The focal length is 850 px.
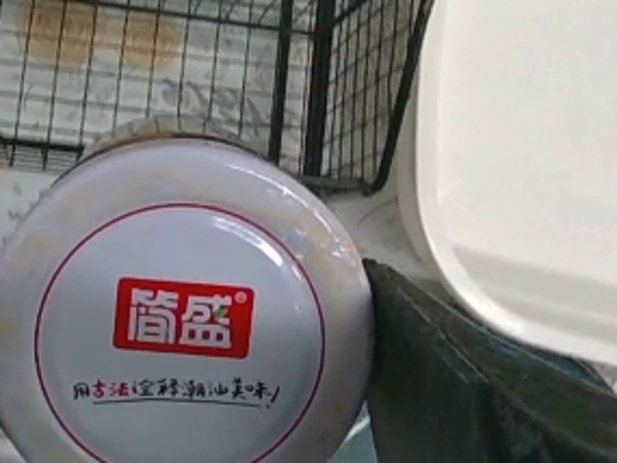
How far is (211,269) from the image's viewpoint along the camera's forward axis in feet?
0.407

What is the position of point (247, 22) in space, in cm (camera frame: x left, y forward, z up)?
(2.8, 38.8, 9.7)

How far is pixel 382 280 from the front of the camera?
13.7 centimetres

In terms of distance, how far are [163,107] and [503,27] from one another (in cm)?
17.3

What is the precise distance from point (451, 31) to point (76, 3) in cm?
18.0

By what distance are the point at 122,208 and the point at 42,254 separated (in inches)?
0.54

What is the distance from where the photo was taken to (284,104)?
39.5cm

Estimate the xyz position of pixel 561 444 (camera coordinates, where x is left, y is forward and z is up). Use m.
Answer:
(-0.021, 0.075, -0.018)

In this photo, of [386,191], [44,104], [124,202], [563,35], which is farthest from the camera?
[563,35]

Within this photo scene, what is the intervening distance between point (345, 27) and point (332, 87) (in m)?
0.034

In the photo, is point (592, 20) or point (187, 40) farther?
point (592, 20)

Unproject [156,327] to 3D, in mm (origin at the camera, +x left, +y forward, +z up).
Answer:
(23, 125, -14)

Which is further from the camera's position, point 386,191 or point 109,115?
point 386,191

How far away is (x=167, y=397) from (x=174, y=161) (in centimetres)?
3.5

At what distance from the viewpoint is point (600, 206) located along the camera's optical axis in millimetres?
438

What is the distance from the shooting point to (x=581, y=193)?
0.435 meters

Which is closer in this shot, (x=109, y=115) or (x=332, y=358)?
(x=332, y=358)

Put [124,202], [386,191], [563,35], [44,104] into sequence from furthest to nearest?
[563,35]
[386,191]
[44,104]
[124,202]

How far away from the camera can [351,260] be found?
12.9 cm

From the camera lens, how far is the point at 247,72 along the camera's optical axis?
0.391 meters

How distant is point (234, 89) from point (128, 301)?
0.906 ft

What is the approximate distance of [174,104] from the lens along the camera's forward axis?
38.1 centimetres

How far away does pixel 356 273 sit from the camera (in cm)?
13.0
